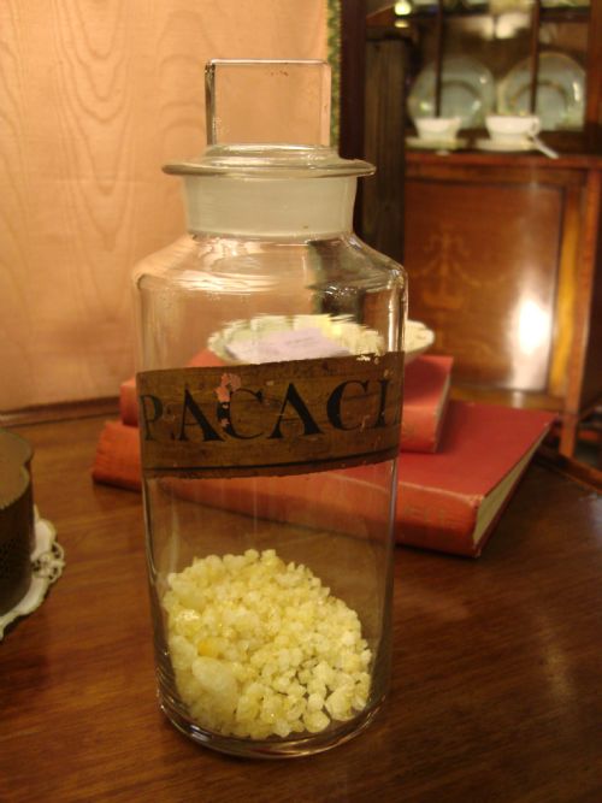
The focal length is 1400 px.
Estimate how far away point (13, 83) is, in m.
0.922
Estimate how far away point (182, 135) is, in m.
0.990
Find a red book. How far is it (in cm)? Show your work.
Pixel: (425, 489)
Edges: (96, 478), (519, 478)
Size in pixels = 519 - 96 = 423 px
Real size ~ 24.0 cm
Depth = focal length * real size / size in pixels = 1400 * 24.0 / 423 = 79.4 cm
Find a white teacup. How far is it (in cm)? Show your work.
Pixel: (512, 127)
Edges: (488, 128), (541, 127)
Size in pixels = sqrt((541 - 488)**2 + (128 - 127)**2) = 53 px
Real size ~ 8.0 cm
Depth = focal length * real size / size in pixels = 1400 * 8.0 / 53 = 211.3 cm
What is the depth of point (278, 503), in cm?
70.7
